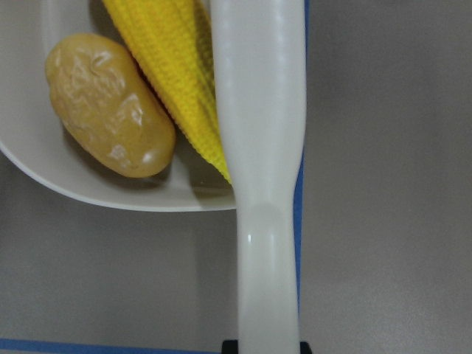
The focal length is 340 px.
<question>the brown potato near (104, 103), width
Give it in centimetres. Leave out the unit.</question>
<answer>5.3</answer>
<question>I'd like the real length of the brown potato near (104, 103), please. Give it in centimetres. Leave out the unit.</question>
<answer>9.1</answer>
